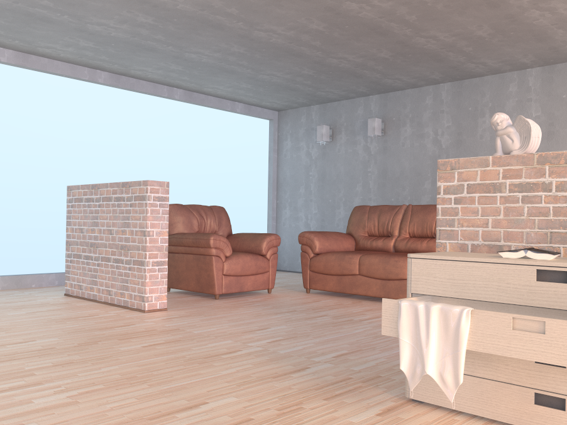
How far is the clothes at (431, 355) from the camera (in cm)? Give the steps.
Endpoints: (452, 305), (452, 408)
True span ≈ 37.0 cm
Apparent span = 408 − 305 = 103 px
Focal length ≈ 560 px
Depth = focal length × true span ÷ apparent span = 560 × 37.0 ÷ 103 = 201.2 cm
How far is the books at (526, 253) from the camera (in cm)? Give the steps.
Endpoints: (498, 251), (560, 254)
True span ≈ 23.9 cm
Apparent span = √((560 − 498)² + (254 − 251)²) = 62 px
Depth = focal length × true span ÷ apparent span = 560 × 23.9 ÷ 62 = 215.9 cm
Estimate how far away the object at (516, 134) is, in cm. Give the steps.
Endpoints: (495, 133), (541, 133)
True span ≈ 21.5 cm
Apparent span = 541 − 495 = 46 px
Depth = focal length × true span ÷ apparent span = 560 × 21.5 ÷ 46 = 261.7 cm
